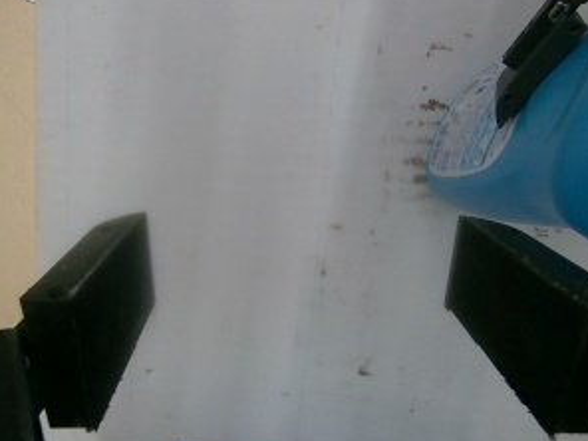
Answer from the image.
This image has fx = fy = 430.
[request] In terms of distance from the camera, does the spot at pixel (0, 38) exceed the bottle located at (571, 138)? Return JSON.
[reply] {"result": true}
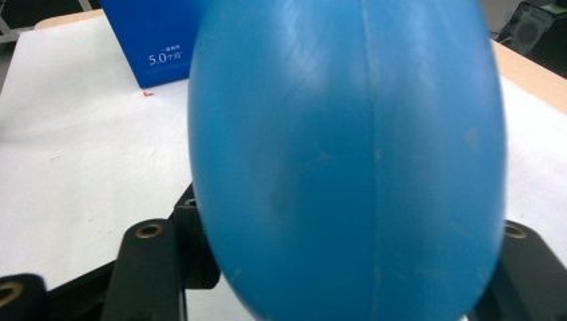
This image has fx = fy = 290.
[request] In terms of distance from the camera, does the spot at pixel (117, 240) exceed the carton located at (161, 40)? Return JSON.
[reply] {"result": false}
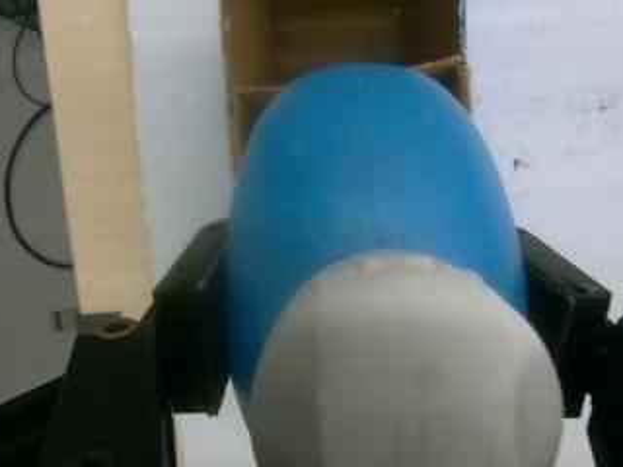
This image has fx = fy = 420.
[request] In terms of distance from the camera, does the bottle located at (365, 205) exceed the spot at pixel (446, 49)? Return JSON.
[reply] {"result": false}
